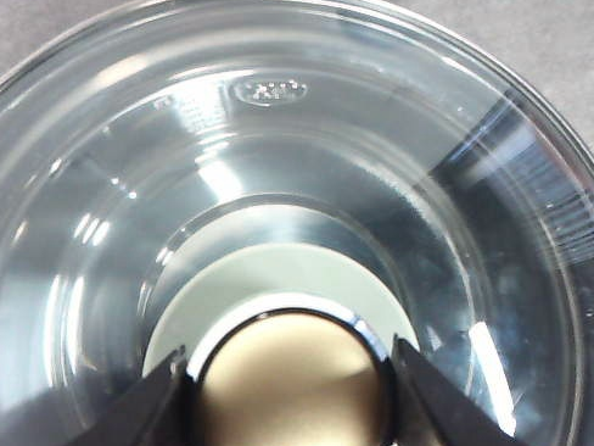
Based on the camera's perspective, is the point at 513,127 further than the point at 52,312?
No

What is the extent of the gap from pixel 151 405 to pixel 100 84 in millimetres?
121

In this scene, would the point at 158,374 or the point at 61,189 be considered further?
the point at 61,189

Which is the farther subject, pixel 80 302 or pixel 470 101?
pixel 80 302

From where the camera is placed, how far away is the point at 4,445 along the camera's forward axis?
186 millimetres

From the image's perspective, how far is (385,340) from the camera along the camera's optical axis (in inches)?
6.50

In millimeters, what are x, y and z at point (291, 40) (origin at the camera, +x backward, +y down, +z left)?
(-183, -60, 2)

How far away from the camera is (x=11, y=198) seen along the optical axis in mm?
182

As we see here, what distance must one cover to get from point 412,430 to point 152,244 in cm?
16.6

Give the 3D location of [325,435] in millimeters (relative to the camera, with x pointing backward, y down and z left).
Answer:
(-87, 33, -4)

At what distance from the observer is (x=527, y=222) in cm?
19.7

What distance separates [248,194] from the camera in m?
0.25

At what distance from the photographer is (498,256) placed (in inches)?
8.77

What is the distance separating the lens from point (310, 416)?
93mm

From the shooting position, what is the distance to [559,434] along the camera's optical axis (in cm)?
19.6

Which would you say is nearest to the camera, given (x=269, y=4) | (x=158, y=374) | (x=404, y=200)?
(x=158, y=374)

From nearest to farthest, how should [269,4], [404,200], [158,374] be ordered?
[158,374], [269,4], [404,200]

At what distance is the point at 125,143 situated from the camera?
19.2cm

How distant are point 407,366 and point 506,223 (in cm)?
12.4

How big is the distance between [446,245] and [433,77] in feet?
0.31

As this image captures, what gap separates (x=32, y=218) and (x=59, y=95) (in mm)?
45

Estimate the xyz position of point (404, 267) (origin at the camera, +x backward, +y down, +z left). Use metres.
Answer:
(-0.268, 0.022, -0.052)

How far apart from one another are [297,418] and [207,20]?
12.9 cm
